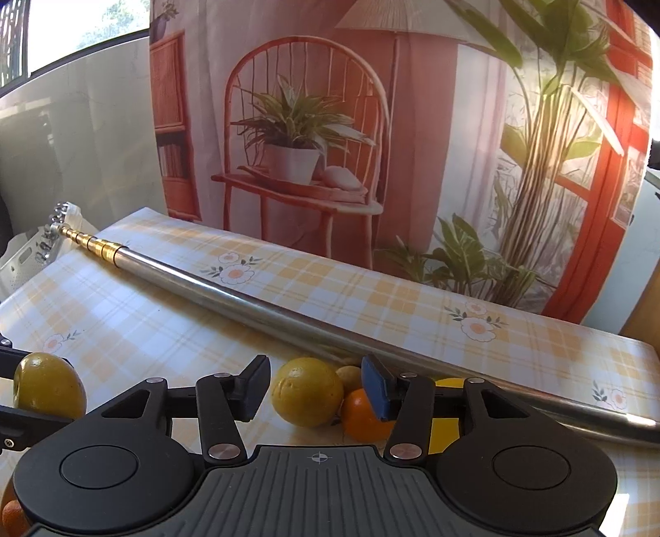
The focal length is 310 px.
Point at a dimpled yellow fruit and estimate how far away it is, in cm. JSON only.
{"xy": [306, 390], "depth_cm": 17.9}
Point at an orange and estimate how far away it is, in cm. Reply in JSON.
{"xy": [363, 415], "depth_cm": 17.9}
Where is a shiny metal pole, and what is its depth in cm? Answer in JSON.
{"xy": [267, 307], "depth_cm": 25.6}
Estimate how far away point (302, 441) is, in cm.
18.9
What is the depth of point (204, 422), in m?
0.067
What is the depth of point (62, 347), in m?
0.236
